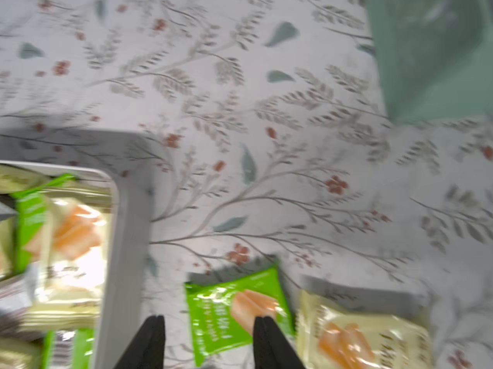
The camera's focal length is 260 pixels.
Prompt: Tapping the green packet at (229, 315) on its right side as the camera sees it: will that move the green packet at (229, 315) away from the pale-yellow packet at (366, 343)?
Response: Yes.

Prompt: Measuring horizontal pixel position from the image's left edge, is the green packet at (229, 315) nearer to that edge than the pale-yellow packet at (366, 343)?
Response: Yes.

